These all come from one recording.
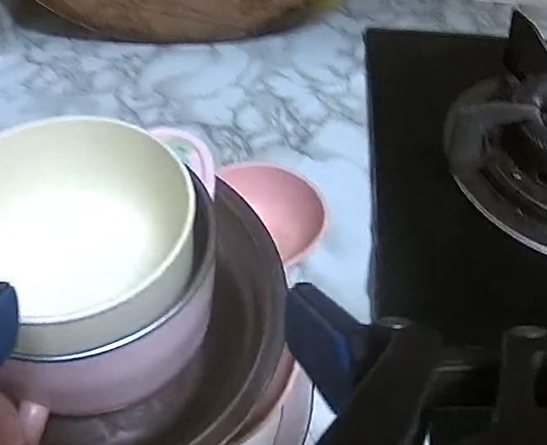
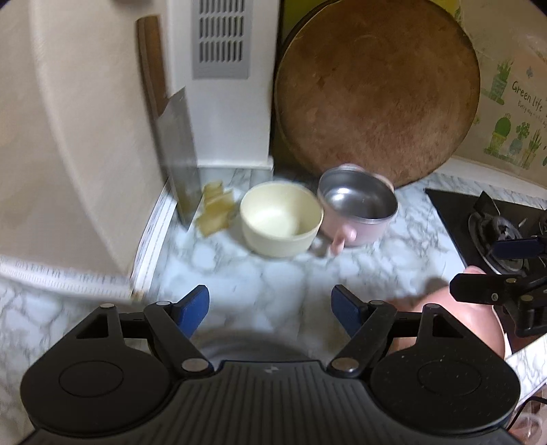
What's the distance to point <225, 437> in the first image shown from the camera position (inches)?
9.4
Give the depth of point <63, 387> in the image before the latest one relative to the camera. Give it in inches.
8.8
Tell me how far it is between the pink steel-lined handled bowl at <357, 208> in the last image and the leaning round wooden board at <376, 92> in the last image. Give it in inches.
7.5
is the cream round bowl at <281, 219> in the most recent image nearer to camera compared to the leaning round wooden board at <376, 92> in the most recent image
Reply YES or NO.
NO.
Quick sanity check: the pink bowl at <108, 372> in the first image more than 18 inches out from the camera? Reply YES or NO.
NO.
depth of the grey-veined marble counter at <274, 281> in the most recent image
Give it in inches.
13.1
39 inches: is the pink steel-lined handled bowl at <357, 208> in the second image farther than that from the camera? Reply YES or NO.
NO.
